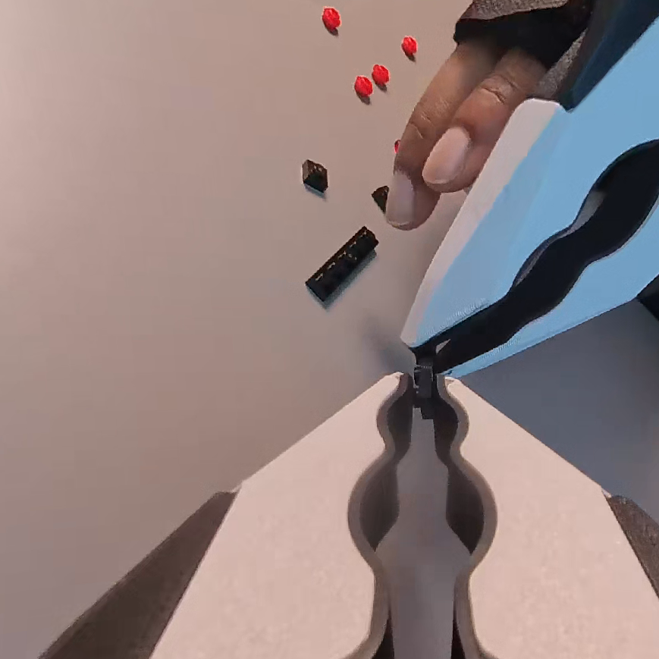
The depth of the surface at (383, 506) is 10.2 centimetres.
The distance between the lens and the surface at (158, 202) is 17.8 centimetres.
From where the picture was taken, the surface at (123, 304) is about 15.6 centimetres away.
Of the two, the surface at (153, 7) and the surface at (112, 500), the farther is the surface at (153, 7).
